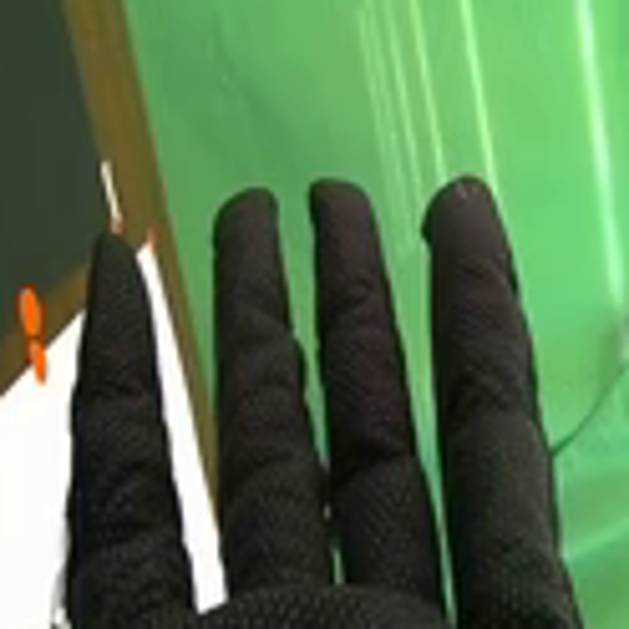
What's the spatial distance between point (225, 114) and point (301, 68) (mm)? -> Somewhere around 81mm.
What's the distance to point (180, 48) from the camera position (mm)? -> 565mm, roughly.
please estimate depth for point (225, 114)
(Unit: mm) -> The depth is 577mm.
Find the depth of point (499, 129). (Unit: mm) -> Point (499, 129) sits about 581mm away.
